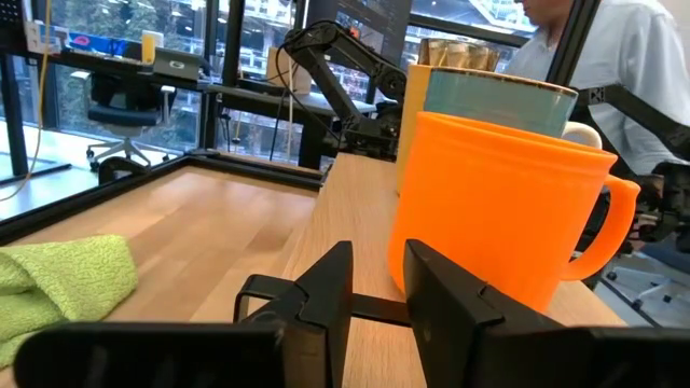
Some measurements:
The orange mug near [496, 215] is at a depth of 15.1 cm.
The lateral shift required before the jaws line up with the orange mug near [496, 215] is 5.4 cm right.
